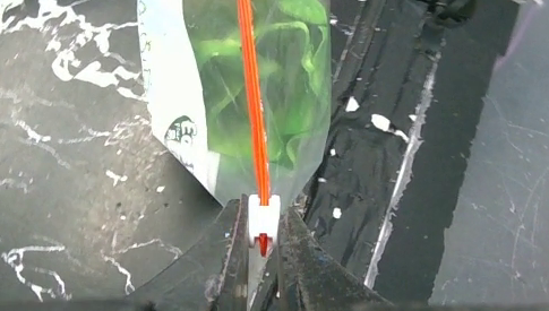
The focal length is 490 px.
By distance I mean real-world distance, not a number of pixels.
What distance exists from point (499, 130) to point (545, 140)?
0.155ft

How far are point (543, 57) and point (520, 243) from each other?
186 millimetres

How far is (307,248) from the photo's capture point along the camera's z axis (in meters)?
0.105

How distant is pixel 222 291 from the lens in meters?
0.086

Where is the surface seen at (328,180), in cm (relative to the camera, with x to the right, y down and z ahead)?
(4.5, 2.0, 40.5)

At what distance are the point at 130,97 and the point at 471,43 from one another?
314 mm

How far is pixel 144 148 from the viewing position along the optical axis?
1.246ft

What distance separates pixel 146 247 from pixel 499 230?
29.4 centimetres

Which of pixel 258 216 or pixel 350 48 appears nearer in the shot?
pixel 258 216

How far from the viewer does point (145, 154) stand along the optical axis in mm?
379

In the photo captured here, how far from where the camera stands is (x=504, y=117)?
0.449 meters

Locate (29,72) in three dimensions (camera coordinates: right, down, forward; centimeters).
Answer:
(-19.0, -6.4, 37.6)

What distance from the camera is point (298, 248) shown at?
10.5cm

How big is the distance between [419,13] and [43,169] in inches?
13.93

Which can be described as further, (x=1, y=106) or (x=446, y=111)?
(x=446, y=111)

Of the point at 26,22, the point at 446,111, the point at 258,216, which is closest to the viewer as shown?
the point at 258,216

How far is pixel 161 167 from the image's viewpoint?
0.379 metres

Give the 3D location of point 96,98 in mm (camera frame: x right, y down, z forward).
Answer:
(-139, -44, 381)

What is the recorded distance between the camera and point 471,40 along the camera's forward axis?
46.1cm

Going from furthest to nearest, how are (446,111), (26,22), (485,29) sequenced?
(485,29) > (446,111) > (26,22)

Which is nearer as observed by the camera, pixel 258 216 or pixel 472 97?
pixel 258 216

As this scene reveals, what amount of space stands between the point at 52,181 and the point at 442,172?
0.315 meters

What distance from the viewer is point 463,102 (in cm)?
44.3
